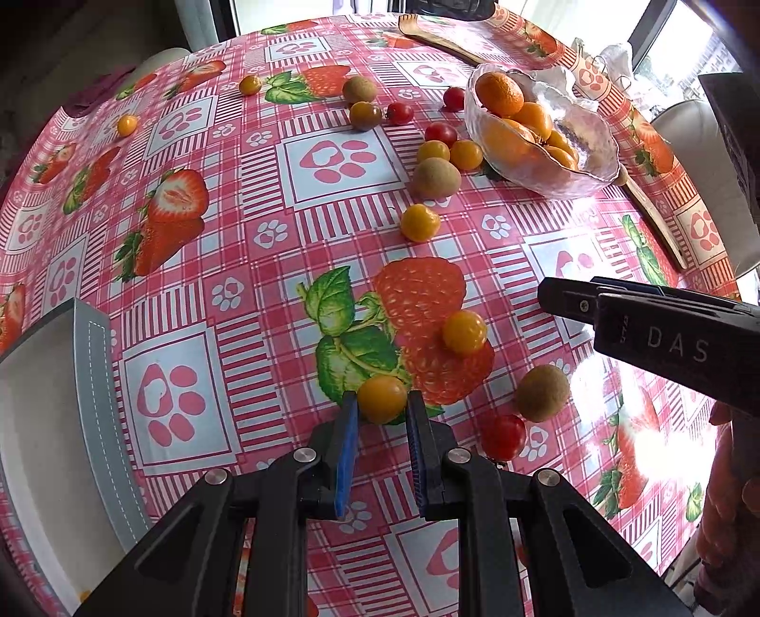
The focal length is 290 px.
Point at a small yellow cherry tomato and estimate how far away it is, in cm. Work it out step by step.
Pixel: (421, 223)
Edges: (403, 212), (434, 234)
Span in the image = √((434 − 403)² + (234 − 212)²) = 38 px
Real span ≈ 2.0 cm
Distance from the camera = focal length × real span ÷ span in the image = 290 × 2.0 ÷ 38 = 15.3 cm
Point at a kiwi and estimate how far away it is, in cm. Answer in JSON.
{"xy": [542, 393], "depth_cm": 11.5}
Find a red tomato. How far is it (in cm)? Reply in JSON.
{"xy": [441, 131], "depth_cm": 16.0}
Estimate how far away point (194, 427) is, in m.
0.119
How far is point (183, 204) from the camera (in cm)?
15.2
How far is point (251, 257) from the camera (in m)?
0.145
